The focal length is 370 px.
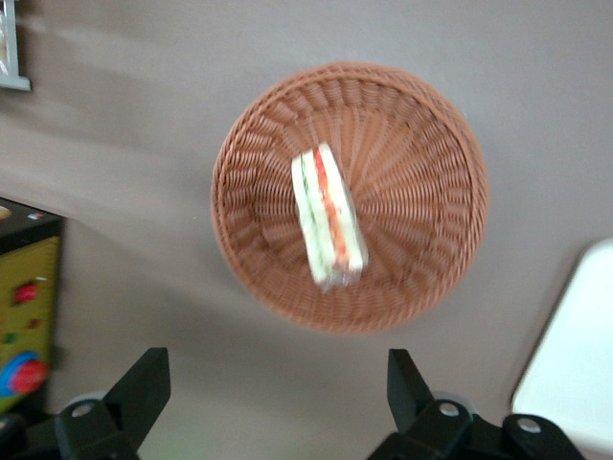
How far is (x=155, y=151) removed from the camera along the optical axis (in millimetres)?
454

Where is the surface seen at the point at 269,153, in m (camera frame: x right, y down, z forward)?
(-0.046, -0.094, 0.430)

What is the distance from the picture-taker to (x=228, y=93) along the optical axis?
16.83 inches

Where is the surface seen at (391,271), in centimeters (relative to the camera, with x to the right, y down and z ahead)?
(10.0, 4.5, 45.2)

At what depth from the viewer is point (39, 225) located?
0.448 meters

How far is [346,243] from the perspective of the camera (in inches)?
13.49

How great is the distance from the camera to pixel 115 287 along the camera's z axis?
511mm

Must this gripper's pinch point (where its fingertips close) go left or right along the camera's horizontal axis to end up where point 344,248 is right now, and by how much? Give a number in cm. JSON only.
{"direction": "right", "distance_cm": 4.4}

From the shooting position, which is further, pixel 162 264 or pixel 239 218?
pixel 162 264

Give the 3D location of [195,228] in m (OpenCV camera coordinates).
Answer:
(-0.145, -0.008, 0.477)

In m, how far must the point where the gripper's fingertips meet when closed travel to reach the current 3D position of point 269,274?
0.290

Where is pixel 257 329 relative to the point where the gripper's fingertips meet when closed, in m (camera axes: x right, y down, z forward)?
(-0.059, 0.076, 0.344)

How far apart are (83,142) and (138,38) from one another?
0.143 meters

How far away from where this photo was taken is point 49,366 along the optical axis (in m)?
0.558

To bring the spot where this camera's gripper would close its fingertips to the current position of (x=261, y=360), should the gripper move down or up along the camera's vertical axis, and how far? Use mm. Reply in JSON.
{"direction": "down", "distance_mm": 124}

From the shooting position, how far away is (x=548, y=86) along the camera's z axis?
1.292ft

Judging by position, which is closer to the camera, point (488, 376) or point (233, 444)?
point (488, 376)

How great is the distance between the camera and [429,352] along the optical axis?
1.615 ft

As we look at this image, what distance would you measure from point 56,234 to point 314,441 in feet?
1.516

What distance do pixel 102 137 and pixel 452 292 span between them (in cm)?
47.6

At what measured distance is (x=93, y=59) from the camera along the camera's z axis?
0.431 m

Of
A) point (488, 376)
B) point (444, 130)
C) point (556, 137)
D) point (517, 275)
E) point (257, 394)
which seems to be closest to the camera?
point (444, 130)

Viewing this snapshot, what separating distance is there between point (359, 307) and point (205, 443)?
0.344 meters

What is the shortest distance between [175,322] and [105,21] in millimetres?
380

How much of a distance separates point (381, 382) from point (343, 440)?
114 mm

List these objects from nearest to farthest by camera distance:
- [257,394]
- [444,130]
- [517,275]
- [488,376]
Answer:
[444,130] → [517,275] → [488,376] → [257,394]

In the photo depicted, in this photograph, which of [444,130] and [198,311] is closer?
[444,130]
